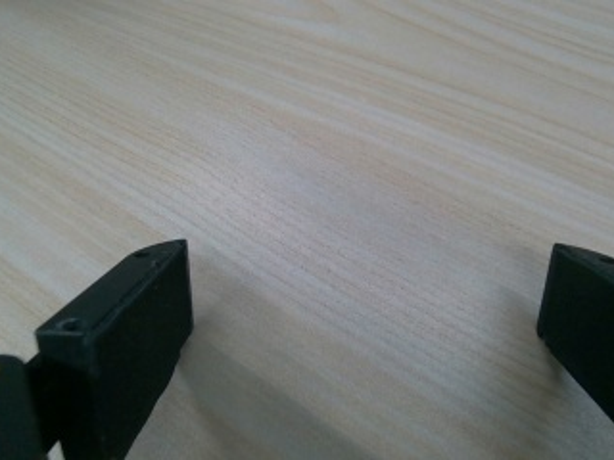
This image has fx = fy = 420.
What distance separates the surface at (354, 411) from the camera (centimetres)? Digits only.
9.5
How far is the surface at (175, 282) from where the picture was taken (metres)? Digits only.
0.075
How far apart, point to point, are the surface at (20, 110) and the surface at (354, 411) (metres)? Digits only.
0.142
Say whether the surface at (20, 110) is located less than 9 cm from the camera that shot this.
No
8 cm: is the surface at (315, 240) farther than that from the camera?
Yes
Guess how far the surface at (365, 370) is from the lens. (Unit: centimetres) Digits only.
9.9
